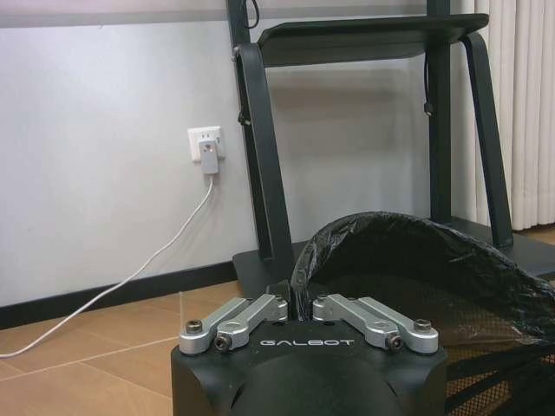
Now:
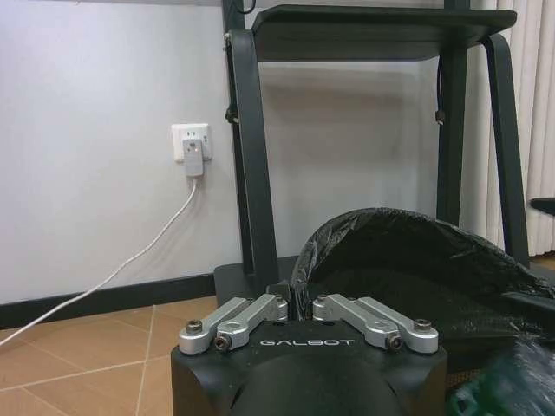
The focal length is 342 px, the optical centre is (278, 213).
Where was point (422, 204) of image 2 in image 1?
[417, 188]
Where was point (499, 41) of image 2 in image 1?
[477, 38]
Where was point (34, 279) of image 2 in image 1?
[74, 273]
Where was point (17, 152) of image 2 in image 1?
[55, 162]
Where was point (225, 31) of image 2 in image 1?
[234, 45]
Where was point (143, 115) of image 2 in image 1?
[162, 122]
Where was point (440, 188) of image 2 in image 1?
[432, 172]
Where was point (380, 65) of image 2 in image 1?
[372, 63]
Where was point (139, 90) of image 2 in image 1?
[158, 100]
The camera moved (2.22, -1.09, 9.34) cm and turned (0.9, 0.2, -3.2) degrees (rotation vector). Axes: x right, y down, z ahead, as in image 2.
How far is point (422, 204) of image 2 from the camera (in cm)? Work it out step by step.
In image 1: (417, 188)
Lens distortion: small
Without the rotation = (417, 188) rotated by (-0.9, -0.2, 3.2) degrees = (417, 201)
Shift in x = 417 - 422 = -5 px, too small to triangulate
Depth by eye ≈ 100.0 cm
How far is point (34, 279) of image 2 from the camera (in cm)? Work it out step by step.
In image 1: (74, 273)
Lens distortion: small
Without the rotation = (74, 273) rotated by (-0.9, -0.2, 3.2) degrees = (69, 267)
Shift in x = 69 - 34 = 35 px
Pixels from centre = 69 - 278 = -209 px
Depth = (focal length * move right - pixels from centre * move ahead) / shift = (342 * 2.22 - (-209) * 9.34) / 35 = (759.24 - (-1952.06)) / 35 = 2711.3 / 35 = 77.5 cm
